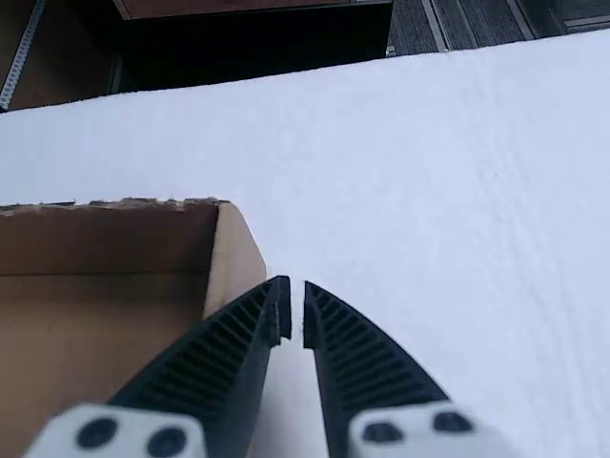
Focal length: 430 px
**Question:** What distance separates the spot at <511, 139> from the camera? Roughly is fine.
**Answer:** 22 cm.

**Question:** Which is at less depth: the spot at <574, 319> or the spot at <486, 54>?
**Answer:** The spot at <574, 319>.

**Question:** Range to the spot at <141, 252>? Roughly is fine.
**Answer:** 16 cm.

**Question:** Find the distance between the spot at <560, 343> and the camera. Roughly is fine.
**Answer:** 18 cm.

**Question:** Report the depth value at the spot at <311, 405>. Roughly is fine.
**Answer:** 18 cm.

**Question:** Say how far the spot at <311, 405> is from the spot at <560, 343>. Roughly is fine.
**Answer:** 11 cm.

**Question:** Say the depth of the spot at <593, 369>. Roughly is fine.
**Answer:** 17 cm.

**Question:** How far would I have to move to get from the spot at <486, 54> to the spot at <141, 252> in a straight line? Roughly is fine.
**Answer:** 21 cm.

